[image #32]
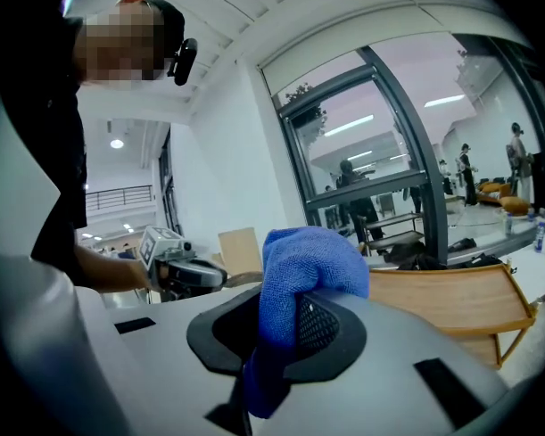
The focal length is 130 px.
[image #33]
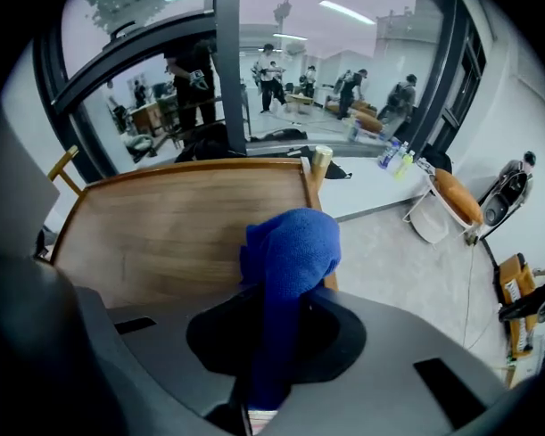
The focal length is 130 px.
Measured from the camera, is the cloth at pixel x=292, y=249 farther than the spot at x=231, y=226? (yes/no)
No.
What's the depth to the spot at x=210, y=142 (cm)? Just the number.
50.2
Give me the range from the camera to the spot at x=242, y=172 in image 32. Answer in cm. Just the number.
103.7
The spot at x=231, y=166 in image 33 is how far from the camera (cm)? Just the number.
20.5
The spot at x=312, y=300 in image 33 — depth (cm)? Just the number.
6.8
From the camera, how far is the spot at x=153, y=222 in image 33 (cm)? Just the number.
15.6
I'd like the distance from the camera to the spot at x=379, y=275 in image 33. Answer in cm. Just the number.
71.9
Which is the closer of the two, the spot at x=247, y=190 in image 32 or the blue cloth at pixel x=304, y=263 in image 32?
blue cloth at pixel x=304, y=263 in image 32
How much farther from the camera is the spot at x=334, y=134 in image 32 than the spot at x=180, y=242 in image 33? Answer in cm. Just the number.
71.6
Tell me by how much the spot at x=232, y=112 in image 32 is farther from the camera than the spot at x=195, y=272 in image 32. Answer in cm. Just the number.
82.6
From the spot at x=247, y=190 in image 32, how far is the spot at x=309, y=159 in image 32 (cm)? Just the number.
56.3
